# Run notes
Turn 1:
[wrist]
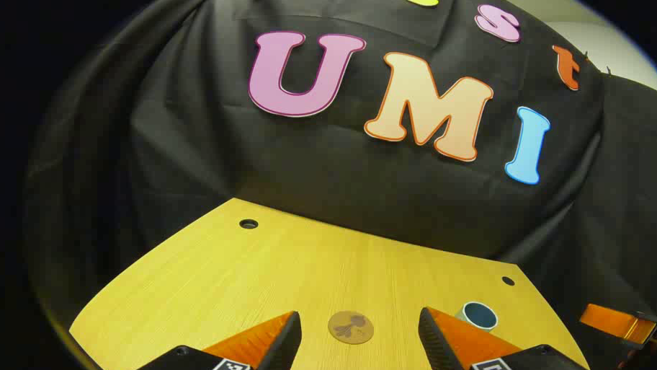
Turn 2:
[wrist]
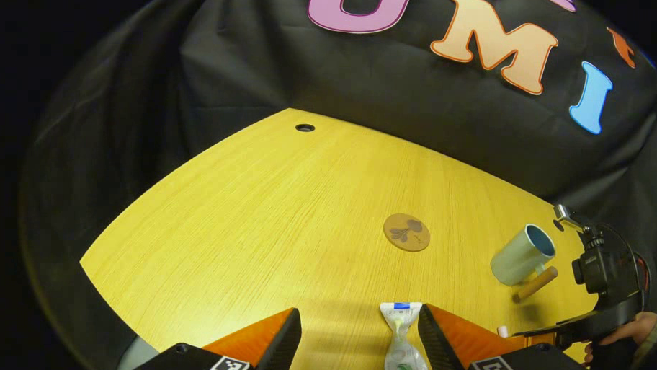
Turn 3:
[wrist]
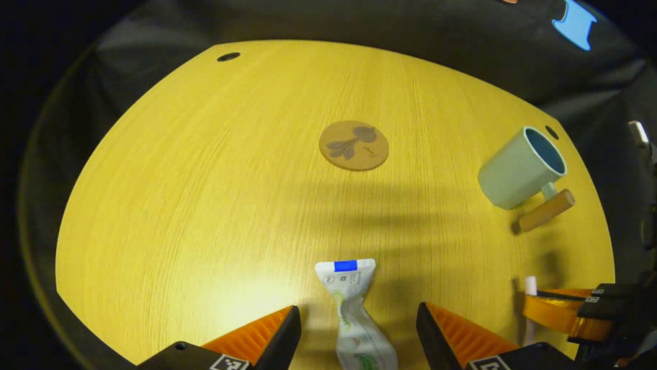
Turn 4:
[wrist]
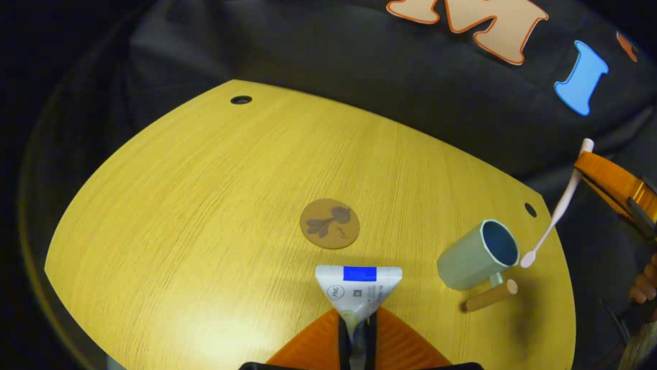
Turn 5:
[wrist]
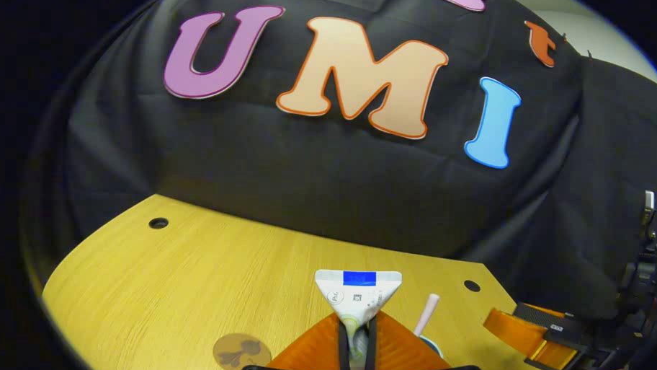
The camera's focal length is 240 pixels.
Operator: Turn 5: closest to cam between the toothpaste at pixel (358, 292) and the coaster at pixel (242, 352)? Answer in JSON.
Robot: {"answer": "toothpaste"}
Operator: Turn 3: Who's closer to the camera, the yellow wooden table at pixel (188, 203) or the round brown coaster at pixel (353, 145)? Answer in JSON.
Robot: {"answer": "yellow wooden table"}
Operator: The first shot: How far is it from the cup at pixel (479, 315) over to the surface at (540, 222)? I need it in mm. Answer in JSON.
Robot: {"answer_mm": 600}
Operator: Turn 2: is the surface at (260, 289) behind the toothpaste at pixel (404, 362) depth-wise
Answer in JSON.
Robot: {"answer": true}
